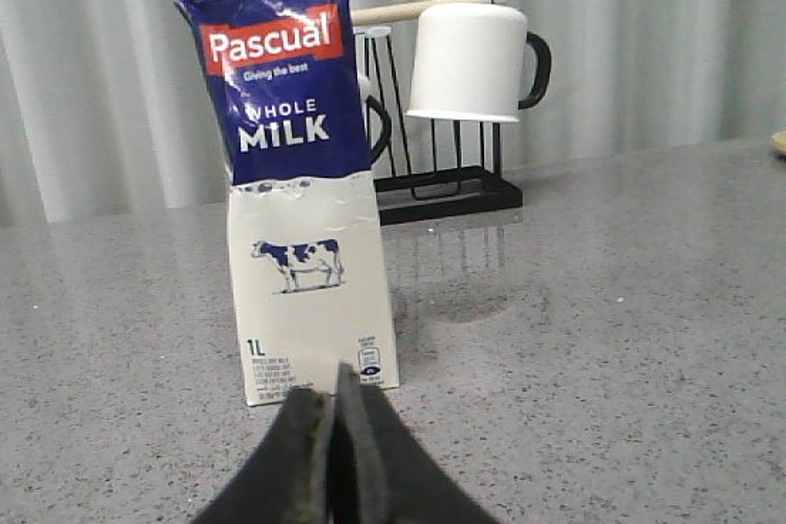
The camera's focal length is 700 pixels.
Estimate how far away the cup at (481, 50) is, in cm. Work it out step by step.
True span ≈ 8.5 cm
Endpoints: (477, 120), (485, 5)
Span in pixels = √((485 − 477)² + (120 − 5)²) = 115 px
Distance = focal length × true span / span in pixels = 700 × 8.5 / 115 = 51.7 cm
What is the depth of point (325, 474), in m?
0.094
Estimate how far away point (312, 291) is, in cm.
31.3
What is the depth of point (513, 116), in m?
0.575
